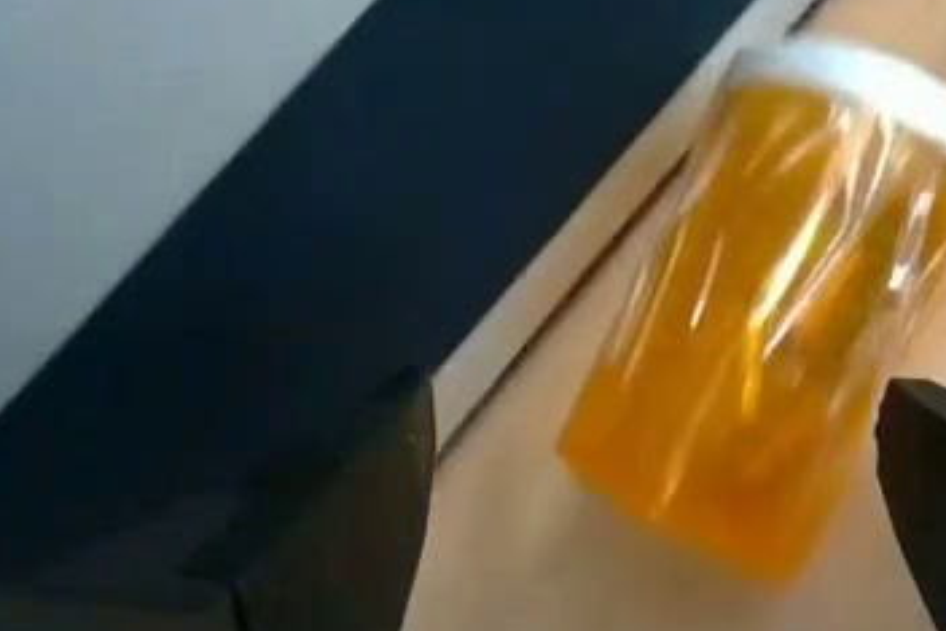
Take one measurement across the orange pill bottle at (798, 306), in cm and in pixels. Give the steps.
Physical size ≈ 3.5 cm
Opposite edges: (663, 240), (889, 352)
Size in the image = √((889 − 663)² + (352 − 240)²) = 252 px
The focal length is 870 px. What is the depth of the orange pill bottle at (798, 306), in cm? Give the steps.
Depth = focal length × physical size ÷ size in the image = 870 × 3.5 ÷ 252 = 12.1 cm
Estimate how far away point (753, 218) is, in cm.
11.9
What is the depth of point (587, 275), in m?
0.167
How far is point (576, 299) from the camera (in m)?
0.166
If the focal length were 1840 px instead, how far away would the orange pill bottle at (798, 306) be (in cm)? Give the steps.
Depth = focal length × physical size ÷ size in the image = 1840 × 3.5 ÷ 252 = 25.6 cm
